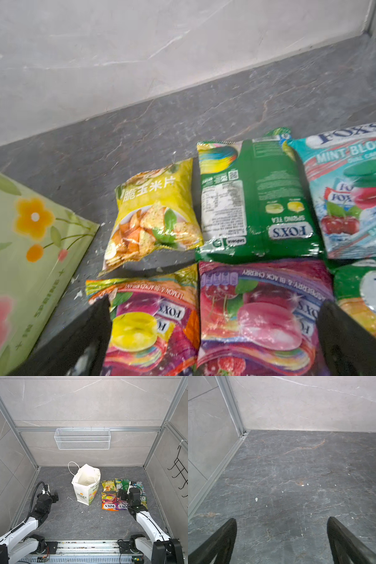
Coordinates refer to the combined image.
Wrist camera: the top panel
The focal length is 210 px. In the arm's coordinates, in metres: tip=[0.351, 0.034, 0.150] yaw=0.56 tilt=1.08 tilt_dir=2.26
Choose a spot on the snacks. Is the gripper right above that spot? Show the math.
Snacks: at (252, 228)
Spot straight below the gripper: (243, 322)
Offset right in the image ≈ 0.016 m
Offset up in the image ≈ 0.082 m
Image right, in the arm's axes = (cos(yaw), sin(yaw)) = (cos(0.56), sin(0.56)) = (0.847, 0.531)
Image up, in the arm's axes = (-sin(yaw), cos(yaw)) = (-0.531, 0.847)
Move = offset right × image right + offset up × image up = 0.016 × (0.847, 0.531) + 0.082 × (-0.531, 0.847) = (-0.030, 0.078) m
Goal = tip + move = (0.351, 0.034) + (-0.030, 0.078) = (0.321, 0.112) m
Distance to move = √((-0.030)² + 0.078²) = 0.084 m
Lined up (within 0.02 m)? 0.084 ≥ 0.02, so no
